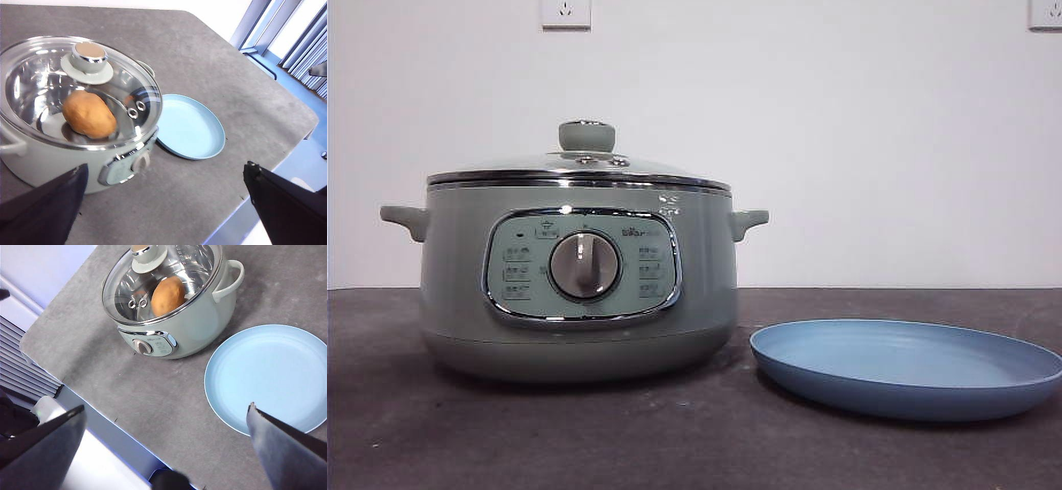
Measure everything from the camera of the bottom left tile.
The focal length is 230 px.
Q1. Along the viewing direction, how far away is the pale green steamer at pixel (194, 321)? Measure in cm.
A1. Its depth is about 38 cm.

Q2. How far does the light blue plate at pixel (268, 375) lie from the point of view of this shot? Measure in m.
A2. Around 0.39 m.

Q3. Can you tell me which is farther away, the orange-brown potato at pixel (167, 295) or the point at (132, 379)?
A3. The point at (132, 379) is deeper.

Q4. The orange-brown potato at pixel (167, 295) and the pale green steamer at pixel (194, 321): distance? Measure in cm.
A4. Approximately 9 cm.

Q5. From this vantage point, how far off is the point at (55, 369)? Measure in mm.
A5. Its depth is about 636 mm.

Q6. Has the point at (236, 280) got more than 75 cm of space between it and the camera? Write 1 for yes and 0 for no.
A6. 0

